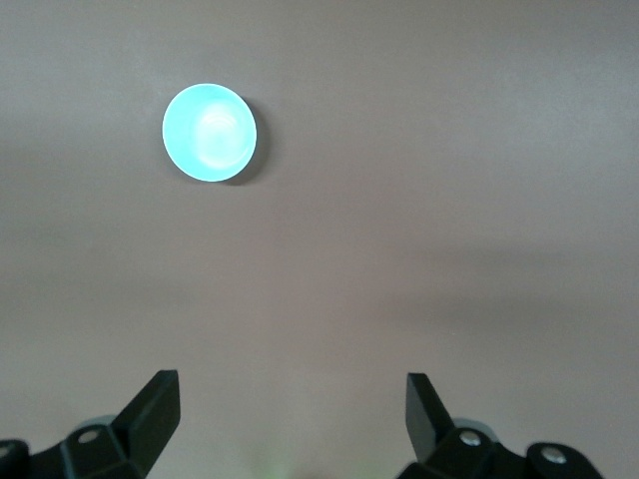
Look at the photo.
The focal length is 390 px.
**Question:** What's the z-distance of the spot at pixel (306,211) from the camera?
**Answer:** ~541 mm

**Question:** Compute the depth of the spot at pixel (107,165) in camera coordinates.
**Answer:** ~538 mm

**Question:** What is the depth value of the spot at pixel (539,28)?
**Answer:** ~479 mm

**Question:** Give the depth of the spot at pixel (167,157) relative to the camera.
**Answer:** ~533 mm

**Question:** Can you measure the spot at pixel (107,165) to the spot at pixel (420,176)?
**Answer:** ~436 mm

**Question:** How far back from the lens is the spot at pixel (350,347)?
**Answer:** ~583 mm

